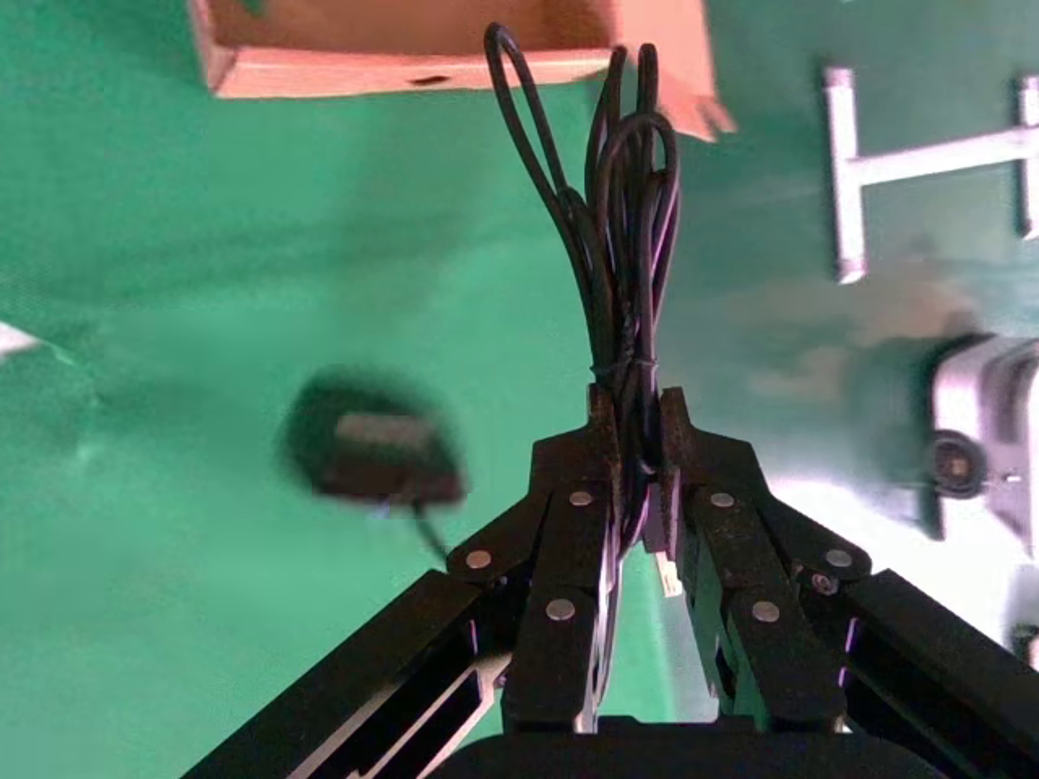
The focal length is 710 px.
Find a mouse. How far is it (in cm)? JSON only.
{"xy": [372, 460], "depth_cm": 34.6}
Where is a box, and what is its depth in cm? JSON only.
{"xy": [382, 65], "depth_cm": 28.1}
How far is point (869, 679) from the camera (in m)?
0.09
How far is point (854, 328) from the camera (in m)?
0.55
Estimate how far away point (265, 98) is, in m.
0.30
